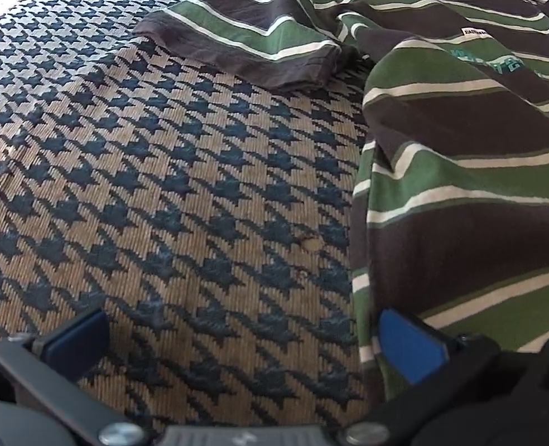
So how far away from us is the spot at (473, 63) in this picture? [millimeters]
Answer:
About 291 mm
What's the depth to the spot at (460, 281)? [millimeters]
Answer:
About 161 mm
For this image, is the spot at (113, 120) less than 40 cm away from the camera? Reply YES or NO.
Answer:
YES
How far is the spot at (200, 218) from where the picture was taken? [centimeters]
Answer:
About 18.0 cm
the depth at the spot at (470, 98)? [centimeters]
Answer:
About 22.2 cm
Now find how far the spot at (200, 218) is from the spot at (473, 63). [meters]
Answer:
About 0.256 m
